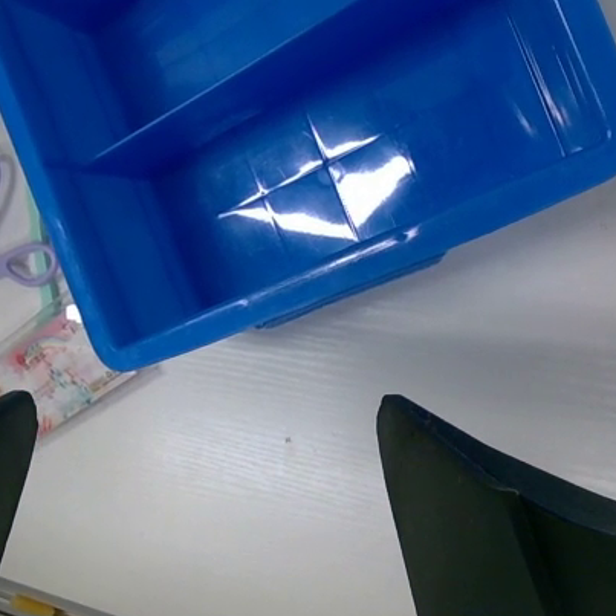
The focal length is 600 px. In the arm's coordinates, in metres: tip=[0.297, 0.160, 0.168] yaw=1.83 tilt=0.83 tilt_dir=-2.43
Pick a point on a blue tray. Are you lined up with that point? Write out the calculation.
Blue tray: pixel (252, 142)
Spot straight below the gripper: (355, 328)
Gap right in the picture ≈ -0.050 m
Gap up in the picture ≈ 0.087 m
Picture right, in the arm's axes = (cos(yaw), sin(yaw)) = (cos(1.83), sin(1.83)) = (-0.256, 0.967)
Picture up, in the arm's axes = (-sin(yaw), cos(yaw)) = (-0.967, -0.256)
Move = gap right · picture right + gap up · picture up = -0.050 · (-0.256, 0.967) + 0.087 · (-0.967, -0.256) = (-0.071, -0.071) m
New position = tip + move = (0.297, 0.160) + (-0.071, -0.071) = (0.226, 0.089) m
Distance to move = √((-0.071)² + (-0.071)²) = 0.100 m
Lined up (within 0.02 m)? 0.100 ≥ 0.02, so no
